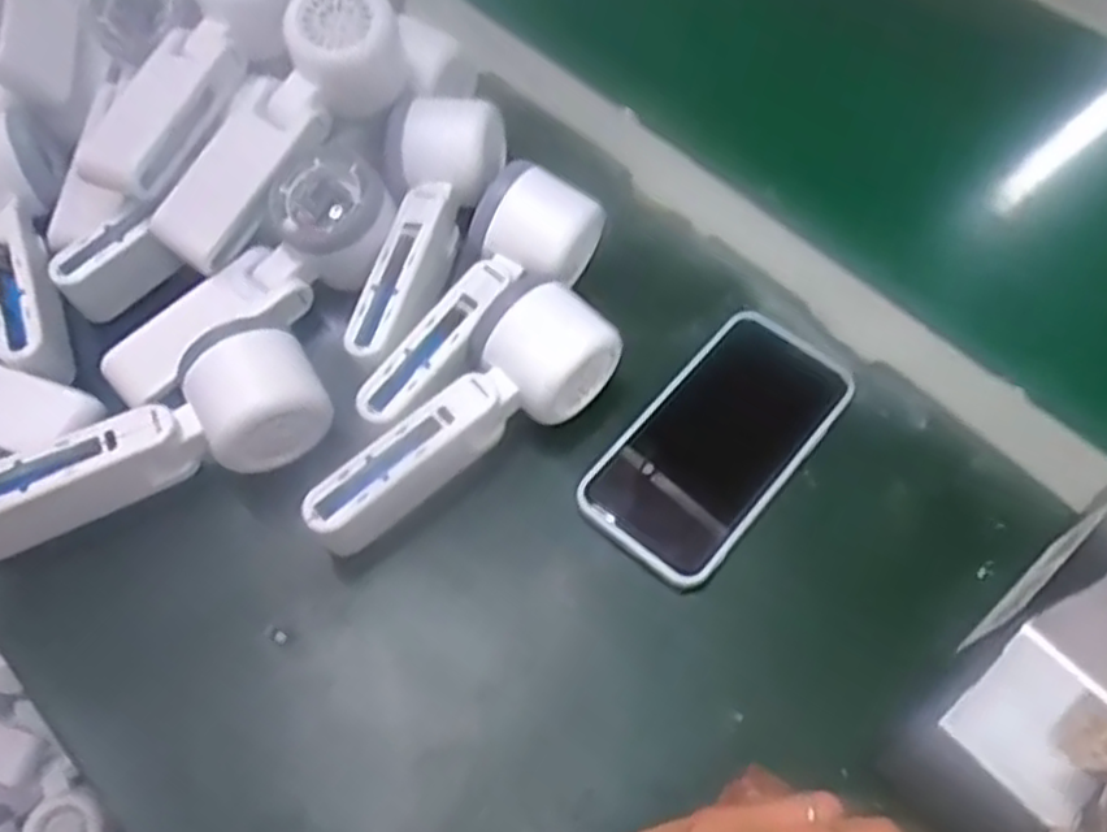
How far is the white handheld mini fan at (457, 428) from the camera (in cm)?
41.8
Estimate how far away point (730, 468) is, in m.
0.438
